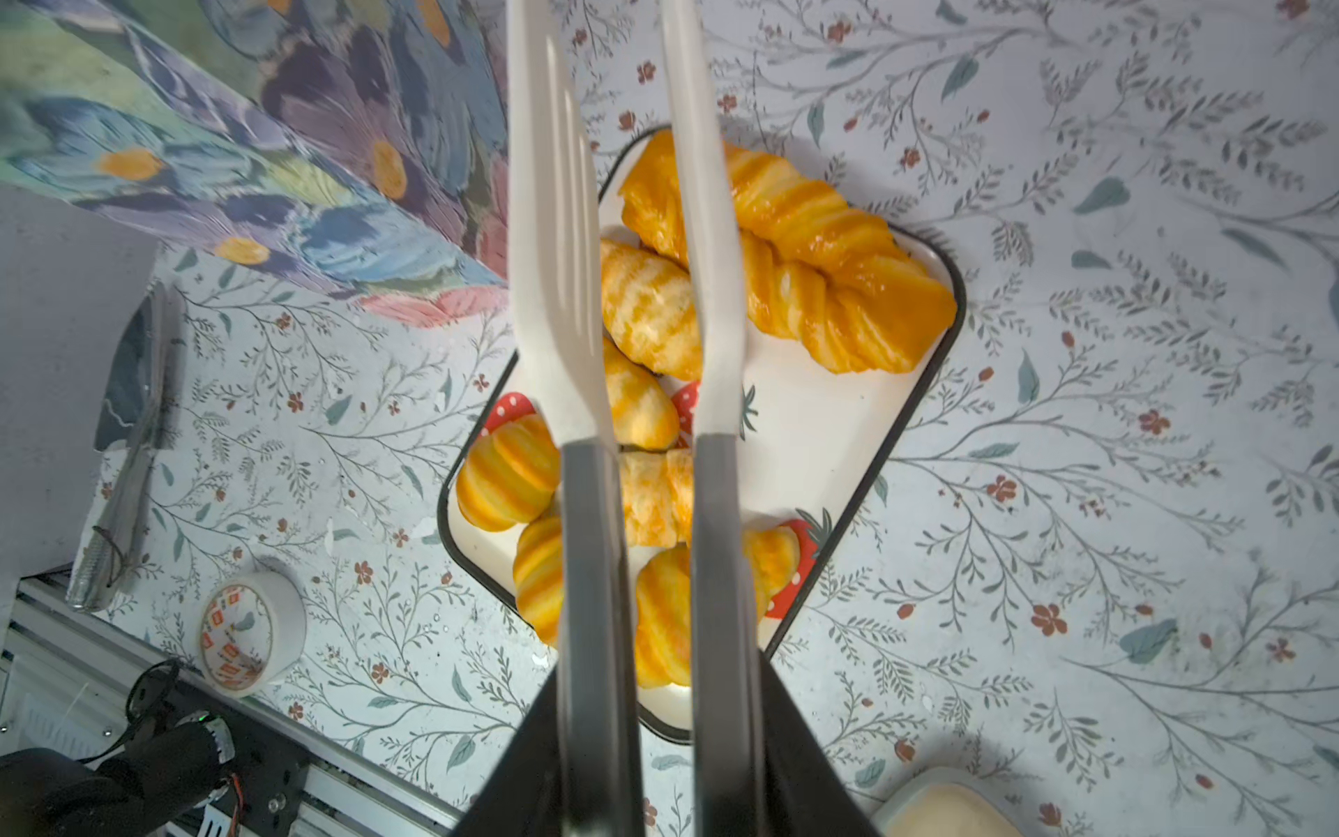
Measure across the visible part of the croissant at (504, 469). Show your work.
Real size ≈ 6.5 cm
Opposite edges: (487, 435), (529, 521)
Size in the image = √((529 - 487)² + (521 - 435)²) = 96 px
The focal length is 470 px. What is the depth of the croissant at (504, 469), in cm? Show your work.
Depth = focal length × real size / size in the image = 470 × 6.5 / 96 = 31.8 cm
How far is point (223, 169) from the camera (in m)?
0.207
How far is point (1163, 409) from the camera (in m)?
0.281
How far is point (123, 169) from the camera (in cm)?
19.5
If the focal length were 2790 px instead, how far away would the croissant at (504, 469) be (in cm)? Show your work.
Depth = focal length × real size / size in the image = 2790 × 6.5 / 96 = 188.9 cm
